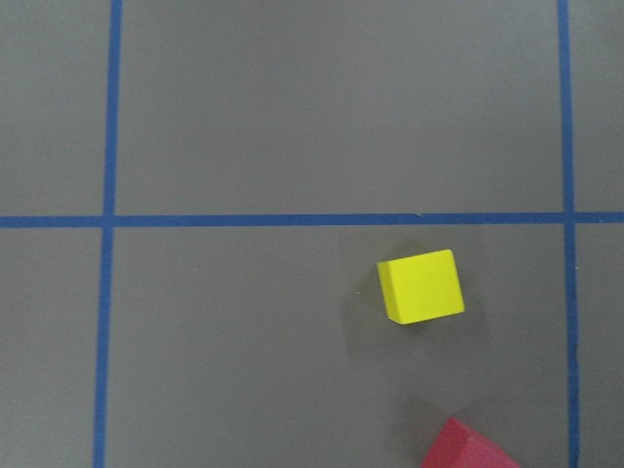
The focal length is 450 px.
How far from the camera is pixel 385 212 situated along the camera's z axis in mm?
395

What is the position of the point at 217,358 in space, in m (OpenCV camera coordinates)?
(-0.080, 0.104, 0.385)

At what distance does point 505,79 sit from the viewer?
0.404 m

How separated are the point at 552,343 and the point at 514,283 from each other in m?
0.061

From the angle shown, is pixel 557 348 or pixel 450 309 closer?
pixel 450 309

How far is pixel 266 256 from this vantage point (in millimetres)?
391

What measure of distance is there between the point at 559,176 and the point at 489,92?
9.7 cm

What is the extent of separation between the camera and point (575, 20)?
408 millimetres

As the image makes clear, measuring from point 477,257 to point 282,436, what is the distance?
227 millimetres

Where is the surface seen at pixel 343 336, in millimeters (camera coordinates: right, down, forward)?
(27, 87, 388)

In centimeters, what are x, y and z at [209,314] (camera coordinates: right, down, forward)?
(-8.8, 6.7, 38.7)

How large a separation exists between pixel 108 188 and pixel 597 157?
0.430m

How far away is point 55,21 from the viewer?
39.7 centimetres

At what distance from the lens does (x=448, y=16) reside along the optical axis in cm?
40.6

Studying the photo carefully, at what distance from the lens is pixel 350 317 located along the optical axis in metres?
0.389

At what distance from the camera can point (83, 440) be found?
37.8 cm

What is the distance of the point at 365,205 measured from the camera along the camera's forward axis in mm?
395

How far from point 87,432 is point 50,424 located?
0.104ft

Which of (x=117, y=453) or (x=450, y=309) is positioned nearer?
(x=450, y=309)

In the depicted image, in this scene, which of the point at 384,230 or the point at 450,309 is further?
the point at 384,230

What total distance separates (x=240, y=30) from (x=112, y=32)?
0.369ft
